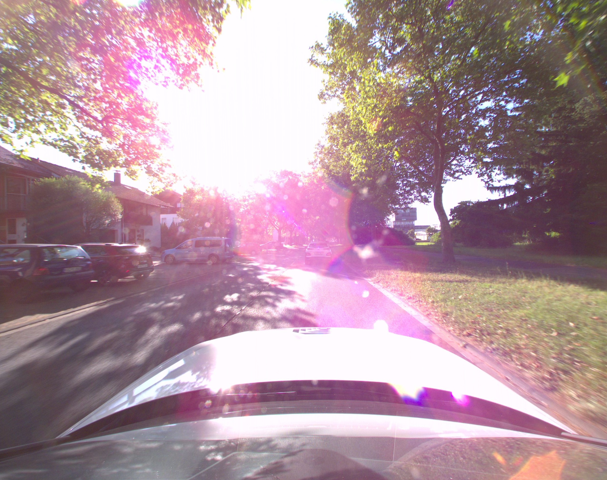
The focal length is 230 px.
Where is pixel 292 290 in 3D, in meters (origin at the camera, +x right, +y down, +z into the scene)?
(-0.36, 1.56, 7.32)

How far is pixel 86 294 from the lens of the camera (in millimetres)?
6882

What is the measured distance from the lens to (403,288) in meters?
6.44

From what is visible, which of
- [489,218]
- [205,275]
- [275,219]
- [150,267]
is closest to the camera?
[150,267]

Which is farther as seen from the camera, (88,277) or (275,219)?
(275,219)

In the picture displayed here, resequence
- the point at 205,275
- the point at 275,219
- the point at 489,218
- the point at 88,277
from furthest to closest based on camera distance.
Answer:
the point at 275,219 → the point at 489,218 → the point at 205,275 → the point at 88,277

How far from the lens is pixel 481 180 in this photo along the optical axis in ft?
44.5

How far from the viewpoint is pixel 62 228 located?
15.0 meters

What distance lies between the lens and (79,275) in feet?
22.1

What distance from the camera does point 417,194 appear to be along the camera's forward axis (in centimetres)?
2439

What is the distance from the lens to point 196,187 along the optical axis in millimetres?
16824

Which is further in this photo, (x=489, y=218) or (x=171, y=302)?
(x=489, y=218)

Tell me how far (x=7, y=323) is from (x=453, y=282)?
34.0 ft

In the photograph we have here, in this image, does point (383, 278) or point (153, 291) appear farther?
point (383, 278)

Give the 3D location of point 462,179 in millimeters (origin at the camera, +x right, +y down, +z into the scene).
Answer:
(9951, -3740, 14180)

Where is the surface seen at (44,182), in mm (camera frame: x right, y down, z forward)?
(-16535, -3662, 15177)

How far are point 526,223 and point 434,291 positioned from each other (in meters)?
18.6

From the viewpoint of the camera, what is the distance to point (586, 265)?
911 centimetres

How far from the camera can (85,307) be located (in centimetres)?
565

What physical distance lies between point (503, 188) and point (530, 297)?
83.1ft

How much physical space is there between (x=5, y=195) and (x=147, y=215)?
11.5 meters

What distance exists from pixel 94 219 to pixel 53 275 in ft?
45.7

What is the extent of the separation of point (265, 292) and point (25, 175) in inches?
875
